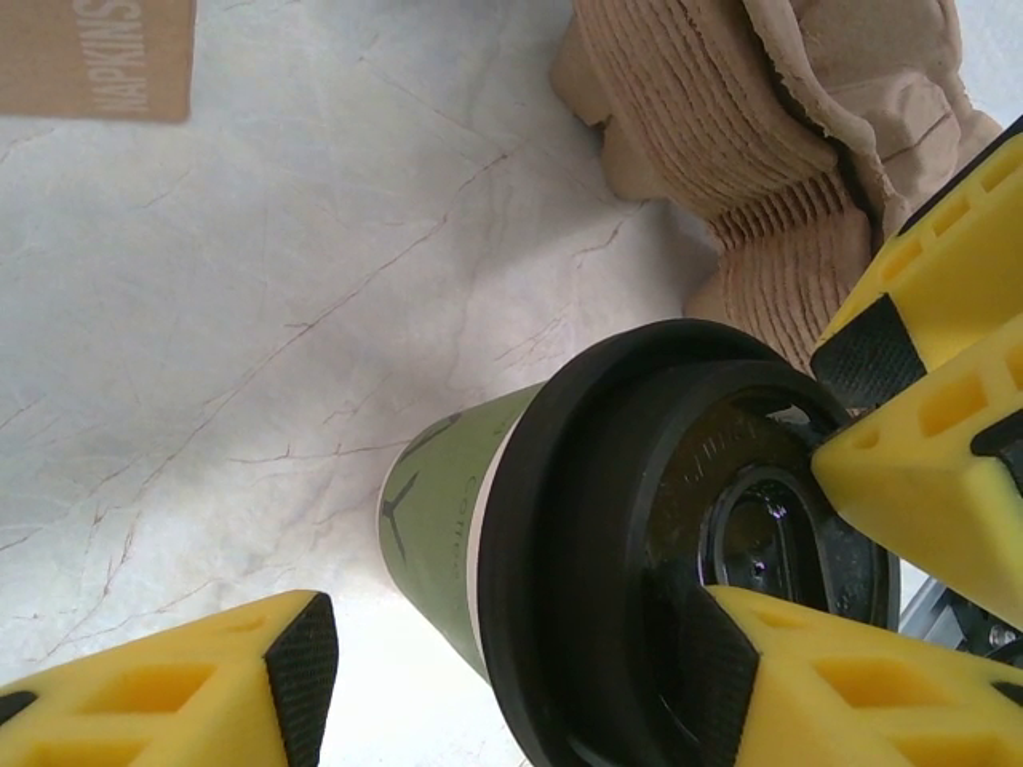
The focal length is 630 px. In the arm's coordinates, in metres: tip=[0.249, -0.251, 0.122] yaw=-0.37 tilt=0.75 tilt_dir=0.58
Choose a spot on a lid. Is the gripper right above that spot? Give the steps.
Lid: at (640, 529)
Spot straight below the gripper: (507, 623)
Error right in the picture ≈ 0.012 m
Error up in the picture ≈ 0.014 m
Picture right, in the arm's axes = (cos(yaw), sin(yaw)) = (cos(-0.37), sin(-0.37)) = (0.932, -0.362)
Picture up, in the arm's axes = (-sin(yaw), cos(yaw)) = (0.362, 0.932)
Move = error right × picture right + error up × picture up = 0.012 × (0.932, -0.362) + 0.014 × (0.362, 0.932) = (0.016, 0.009) m
Goal = tip + move = (0.249, -0.251) + (0.016, 0.009) = (0.265, -0.242) m
Distance to move = √(0.016² + 0.009²) = 0.018 m
Lined up (within 0.02 m)? 0.018 < 0.02, so yes
